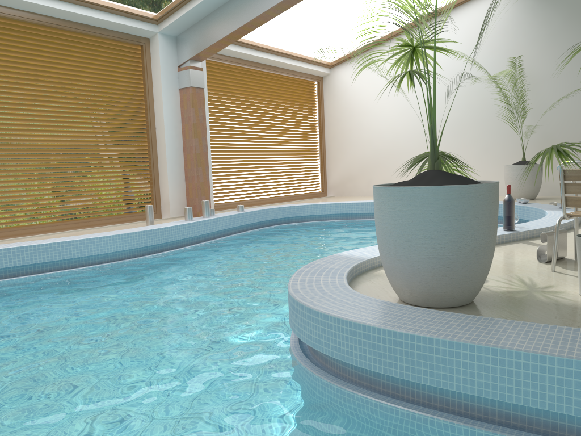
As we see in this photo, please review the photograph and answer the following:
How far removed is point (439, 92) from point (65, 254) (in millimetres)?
8475

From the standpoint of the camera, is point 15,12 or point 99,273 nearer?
point 99,273

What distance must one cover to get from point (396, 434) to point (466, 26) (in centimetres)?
1036

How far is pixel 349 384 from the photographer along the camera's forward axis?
7.68 ft

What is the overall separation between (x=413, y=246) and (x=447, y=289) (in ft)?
0.92

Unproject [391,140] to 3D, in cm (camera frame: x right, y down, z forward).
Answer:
(235, -181, 1173)

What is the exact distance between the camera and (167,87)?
8389 mm

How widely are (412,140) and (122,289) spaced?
334 inches

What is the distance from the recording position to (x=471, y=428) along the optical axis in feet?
6.30

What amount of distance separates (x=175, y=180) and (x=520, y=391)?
7425 millimetres

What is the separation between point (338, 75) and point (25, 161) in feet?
25.4

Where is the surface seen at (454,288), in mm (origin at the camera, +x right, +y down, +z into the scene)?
(826, 356, 2538)

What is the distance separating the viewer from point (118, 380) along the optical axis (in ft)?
8.28

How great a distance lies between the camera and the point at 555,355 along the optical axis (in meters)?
1.74

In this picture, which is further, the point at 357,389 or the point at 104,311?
the point at 104,311

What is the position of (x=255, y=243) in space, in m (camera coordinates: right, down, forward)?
(-0.49, 0.36, 6.98)

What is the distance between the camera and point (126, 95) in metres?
8.31

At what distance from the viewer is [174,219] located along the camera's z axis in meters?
8.39

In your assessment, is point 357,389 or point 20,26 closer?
point 357,389

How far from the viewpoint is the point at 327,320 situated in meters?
2.35

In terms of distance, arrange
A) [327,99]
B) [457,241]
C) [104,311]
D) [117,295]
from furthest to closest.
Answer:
[327,99] > [117,295] > [104,311] > [457,241]

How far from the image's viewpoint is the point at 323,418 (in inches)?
80.7

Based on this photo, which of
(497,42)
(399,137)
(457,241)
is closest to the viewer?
(457,241)
